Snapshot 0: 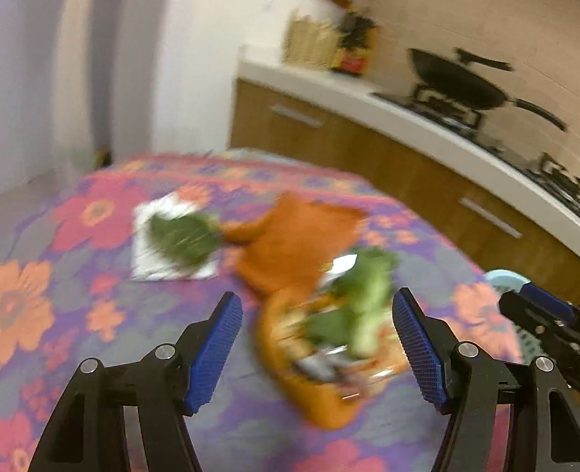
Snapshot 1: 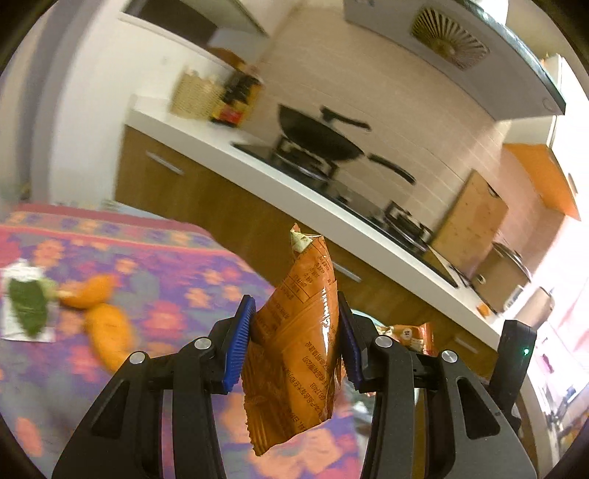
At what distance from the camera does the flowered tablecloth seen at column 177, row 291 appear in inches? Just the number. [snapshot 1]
9.5
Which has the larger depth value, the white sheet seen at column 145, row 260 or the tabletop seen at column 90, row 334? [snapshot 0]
white sheet
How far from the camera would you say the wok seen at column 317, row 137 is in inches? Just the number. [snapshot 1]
23.0
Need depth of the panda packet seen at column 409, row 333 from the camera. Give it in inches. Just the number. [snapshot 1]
8.8
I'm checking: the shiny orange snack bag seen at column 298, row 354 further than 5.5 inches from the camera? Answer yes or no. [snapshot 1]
no
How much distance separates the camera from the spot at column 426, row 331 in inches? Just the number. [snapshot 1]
8.8
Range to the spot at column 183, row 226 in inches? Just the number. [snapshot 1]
13.4
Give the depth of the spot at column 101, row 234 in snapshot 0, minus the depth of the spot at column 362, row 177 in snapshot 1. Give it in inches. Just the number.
-27.5
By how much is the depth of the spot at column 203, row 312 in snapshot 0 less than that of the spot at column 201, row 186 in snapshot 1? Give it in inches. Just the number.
10.9
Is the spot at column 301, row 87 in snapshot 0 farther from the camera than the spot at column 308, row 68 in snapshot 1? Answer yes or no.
no
